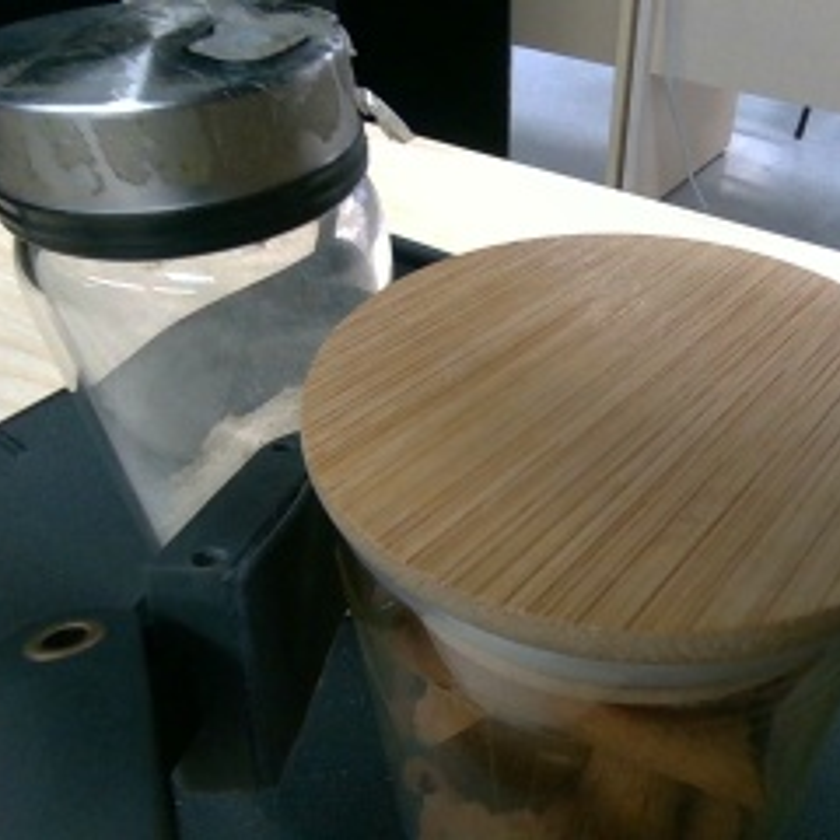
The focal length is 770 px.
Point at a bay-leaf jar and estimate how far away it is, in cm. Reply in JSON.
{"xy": [159, 113], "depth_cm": 9.1}
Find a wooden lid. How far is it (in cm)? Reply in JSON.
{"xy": [642, 446], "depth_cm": 7.0}
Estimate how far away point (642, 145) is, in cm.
168.0
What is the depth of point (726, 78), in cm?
148.5
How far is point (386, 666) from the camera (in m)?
0.073
